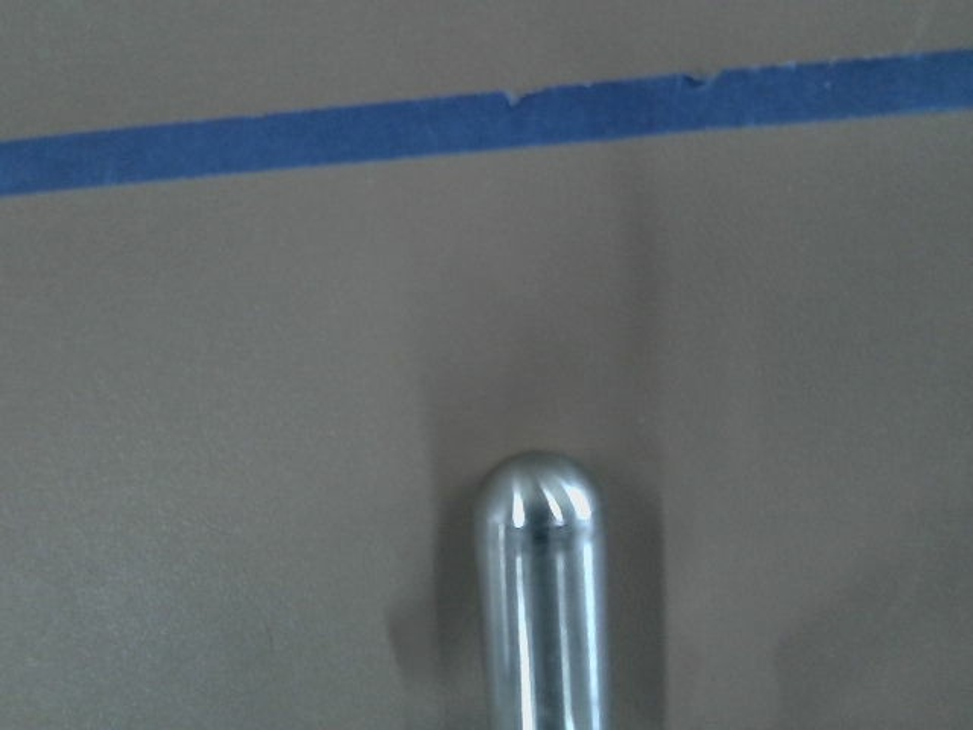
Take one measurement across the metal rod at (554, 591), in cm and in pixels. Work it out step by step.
Physical span ≈ 2.3 cm
Edges: (483, 594), (603, 589)
Span in pixels = √((603 - 483)² + (594 - 589)²) = 120 px
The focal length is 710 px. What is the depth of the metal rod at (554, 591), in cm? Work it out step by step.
Depth = focal length · physical span / span in pixels = 710 · 2.3 / 120 = 13.6 cm
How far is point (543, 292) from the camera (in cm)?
13.3
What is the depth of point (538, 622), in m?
0.131
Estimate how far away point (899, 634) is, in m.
0.149
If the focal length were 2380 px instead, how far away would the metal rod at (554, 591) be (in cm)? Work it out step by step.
Depth = focal length · physical span / span in pixels = 2380 · 2.3 / 120 = 45.6 cm
